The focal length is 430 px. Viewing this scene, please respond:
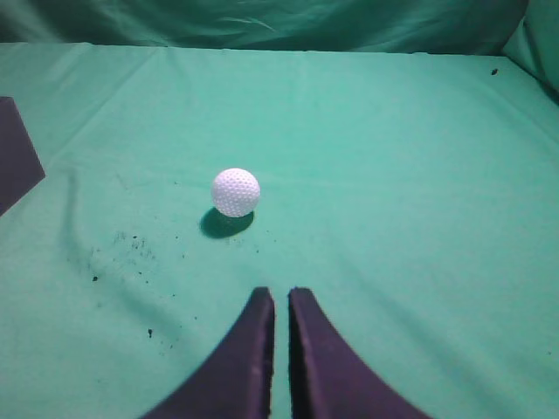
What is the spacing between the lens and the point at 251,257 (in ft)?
1.031

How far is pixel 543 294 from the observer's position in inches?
11.15

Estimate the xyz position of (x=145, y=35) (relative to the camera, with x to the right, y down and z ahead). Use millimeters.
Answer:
(-214, -249, 679)

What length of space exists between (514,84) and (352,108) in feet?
0.727

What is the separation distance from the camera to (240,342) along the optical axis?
0.085m

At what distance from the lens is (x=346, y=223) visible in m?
0.341

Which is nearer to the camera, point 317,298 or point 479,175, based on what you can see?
point 317,298

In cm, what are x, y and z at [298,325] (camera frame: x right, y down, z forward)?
(0.4, 2.9, 9.3)

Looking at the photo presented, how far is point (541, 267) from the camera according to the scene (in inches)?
11.90

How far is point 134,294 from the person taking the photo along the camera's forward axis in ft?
0.947

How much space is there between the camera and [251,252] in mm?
318

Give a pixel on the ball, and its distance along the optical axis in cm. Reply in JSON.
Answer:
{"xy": [237, 191], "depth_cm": 32.8}

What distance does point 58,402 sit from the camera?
0.231 metres

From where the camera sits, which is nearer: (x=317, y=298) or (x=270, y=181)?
(x=317, y=298)

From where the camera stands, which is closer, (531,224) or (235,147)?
(531,224)

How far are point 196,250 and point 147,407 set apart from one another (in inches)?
4.56

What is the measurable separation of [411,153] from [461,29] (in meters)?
0.305
